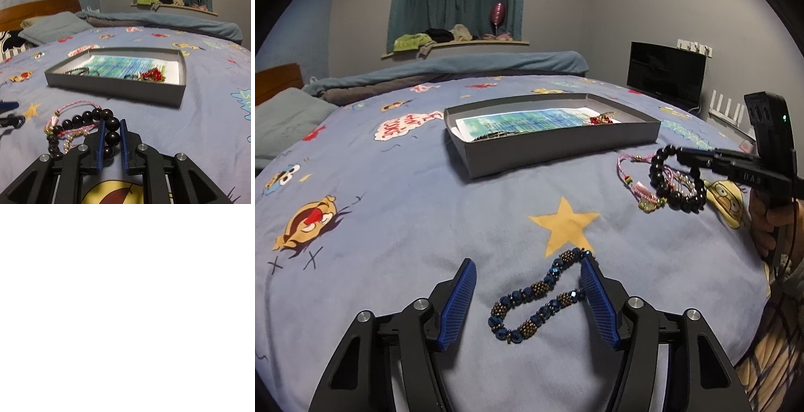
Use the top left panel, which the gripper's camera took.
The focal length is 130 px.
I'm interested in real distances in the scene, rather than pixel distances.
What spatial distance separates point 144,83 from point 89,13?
1.481m

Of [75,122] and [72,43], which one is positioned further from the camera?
[72,43]

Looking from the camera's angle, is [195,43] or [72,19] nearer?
[195,43]

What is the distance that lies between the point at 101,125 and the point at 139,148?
4.2 cm

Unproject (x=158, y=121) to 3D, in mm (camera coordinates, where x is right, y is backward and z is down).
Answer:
(41, -152, 25)

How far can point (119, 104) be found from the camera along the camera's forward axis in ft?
0.606

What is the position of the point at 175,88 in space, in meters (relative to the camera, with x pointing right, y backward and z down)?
(0.065, -0.154, -0.017)

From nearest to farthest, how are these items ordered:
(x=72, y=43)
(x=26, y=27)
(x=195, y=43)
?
(x=195, y=43) < (x=72, y=43) < (x=26, y=27)

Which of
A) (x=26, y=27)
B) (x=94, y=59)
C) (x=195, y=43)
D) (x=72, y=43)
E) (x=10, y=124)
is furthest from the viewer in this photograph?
(x=26, y=27)

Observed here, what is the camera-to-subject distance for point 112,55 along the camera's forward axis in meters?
0.364

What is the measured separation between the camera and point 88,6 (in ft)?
5.530

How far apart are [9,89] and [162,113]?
396 millimetres

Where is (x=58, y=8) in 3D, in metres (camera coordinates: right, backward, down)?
(-0.842, -1.109, -1.206)

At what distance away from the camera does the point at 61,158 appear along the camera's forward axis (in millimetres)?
69

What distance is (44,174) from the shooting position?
47 mm

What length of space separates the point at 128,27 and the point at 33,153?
44.83 inches

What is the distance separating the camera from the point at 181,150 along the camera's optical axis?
0.383ft

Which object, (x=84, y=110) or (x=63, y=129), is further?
(x=84, y=110)

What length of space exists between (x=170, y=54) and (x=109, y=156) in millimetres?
294

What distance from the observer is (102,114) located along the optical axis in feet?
0.418

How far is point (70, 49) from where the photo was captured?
52.8 centimetres

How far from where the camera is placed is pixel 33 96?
0.225 meters

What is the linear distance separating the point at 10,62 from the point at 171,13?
237.7cm
